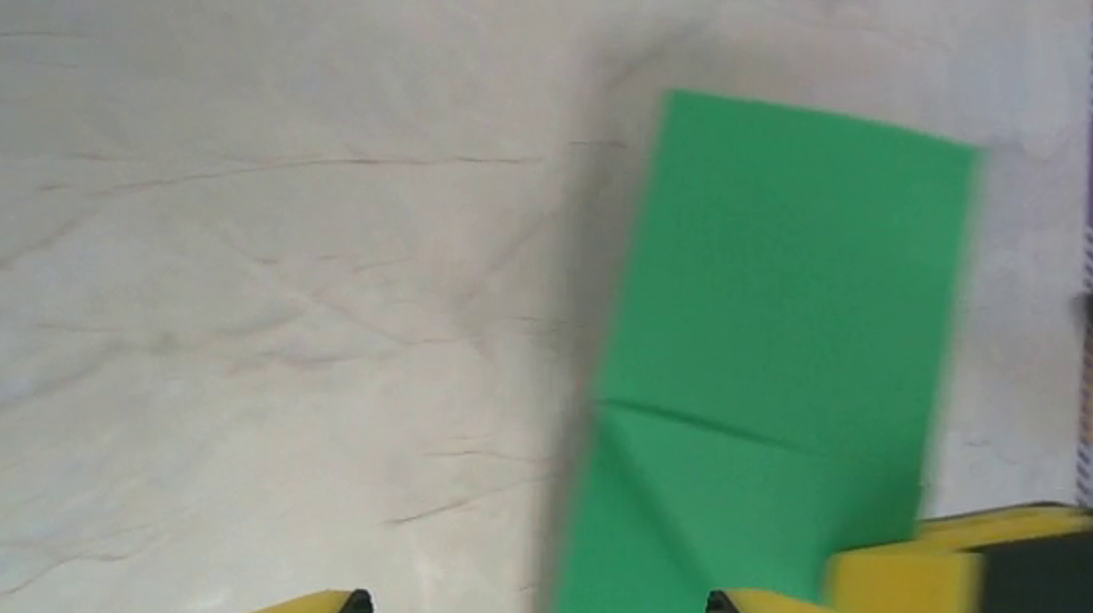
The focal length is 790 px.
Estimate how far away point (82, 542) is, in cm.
17.0
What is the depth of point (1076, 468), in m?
0.564
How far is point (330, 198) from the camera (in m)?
0.205
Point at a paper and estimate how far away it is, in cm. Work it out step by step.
Location: (764, 414)
Edges: (594, 403), (921, 469)
Span in pixels = √((921 − 594)² + (469 − 403)²) = 334 px
Real span ≈ 9.1 cm
Depth = focal length × real span ÷ span in pixels = 790 × 9.1 ÷ 334 = 21.5 cm
